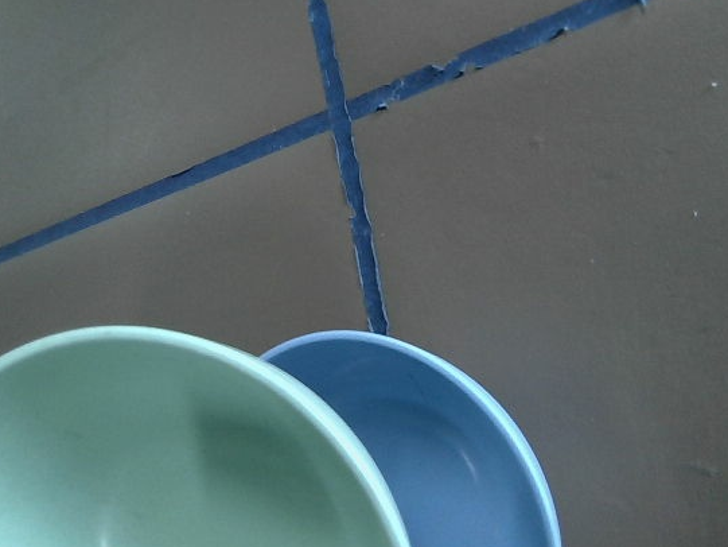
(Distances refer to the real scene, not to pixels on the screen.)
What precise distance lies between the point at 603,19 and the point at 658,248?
0.087 m

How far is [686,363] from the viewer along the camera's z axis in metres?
0.213

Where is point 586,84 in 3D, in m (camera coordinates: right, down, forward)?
(0.083, -0.071, 0.232)

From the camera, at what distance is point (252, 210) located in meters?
0.304

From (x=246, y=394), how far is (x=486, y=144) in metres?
0.140

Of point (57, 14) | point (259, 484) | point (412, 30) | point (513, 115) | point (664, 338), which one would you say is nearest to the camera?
point (259, 484)

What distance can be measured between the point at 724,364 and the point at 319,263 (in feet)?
0.535

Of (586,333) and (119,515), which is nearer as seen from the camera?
(119,515)

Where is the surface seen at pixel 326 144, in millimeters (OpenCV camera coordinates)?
(-17, -59, 285)

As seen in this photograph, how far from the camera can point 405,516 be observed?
0.825 feet

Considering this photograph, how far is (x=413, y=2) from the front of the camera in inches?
10.52

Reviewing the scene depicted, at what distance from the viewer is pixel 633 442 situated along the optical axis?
22.0cm

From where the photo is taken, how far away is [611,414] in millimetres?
224

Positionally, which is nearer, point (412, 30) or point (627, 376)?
point (627, 376)

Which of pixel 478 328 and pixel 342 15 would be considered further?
pixel 342 15

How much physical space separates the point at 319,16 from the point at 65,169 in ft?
0.617

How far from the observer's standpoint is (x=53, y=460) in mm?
182

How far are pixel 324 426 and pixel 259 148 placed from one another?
0.577 feet

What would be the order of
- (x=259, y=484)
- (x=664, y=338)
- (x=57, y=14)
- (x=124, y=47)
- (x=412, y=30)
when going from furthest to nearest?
(x=57, y=14) → (x=124, y=47) → (x=412, y=30) → (x=664, y=338) → (x=259, y=484)

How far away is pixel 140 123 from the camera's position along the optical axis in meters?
0.343

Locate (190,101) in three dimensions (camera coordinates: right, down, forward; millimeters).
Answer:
(-92, -91, 326)

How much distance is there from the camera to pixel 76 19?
373mm

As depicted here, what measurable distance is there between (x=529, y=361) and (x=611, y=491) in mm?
52
